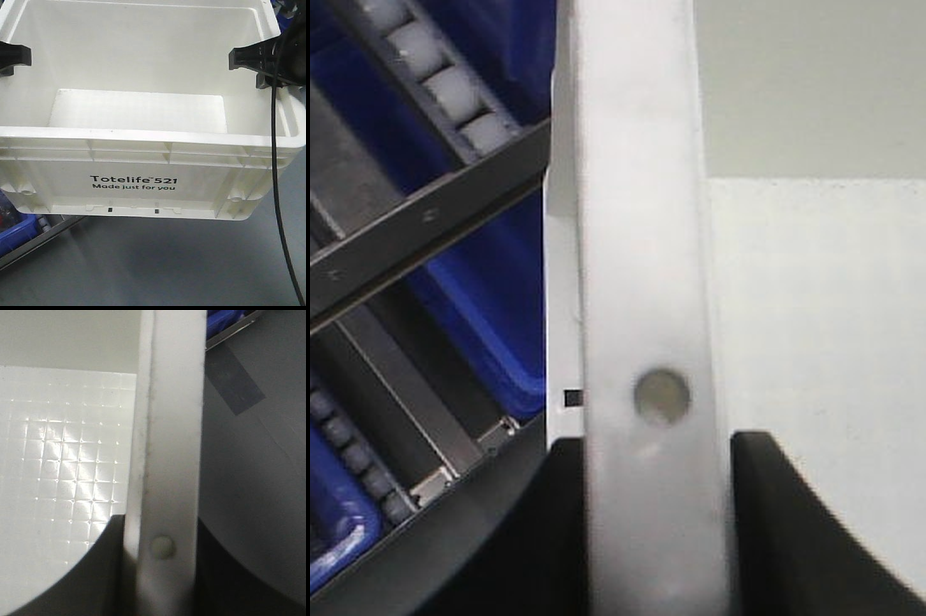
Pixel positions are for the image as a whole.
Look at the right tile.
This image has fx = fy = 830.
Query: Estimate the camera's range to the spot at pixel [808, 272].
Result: about 326 millimeters
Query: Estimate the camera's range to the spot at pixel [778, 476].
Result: about 102 millimeters
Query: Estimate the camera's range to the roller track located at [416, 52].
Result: about 533 millimeters
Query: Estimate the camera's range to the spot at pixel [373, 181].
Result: about 441 millimeters
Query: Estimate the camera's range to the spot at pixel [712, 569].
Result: about 91 millimeters
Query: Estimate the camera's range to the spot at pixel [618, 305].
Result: about 95 millimeters
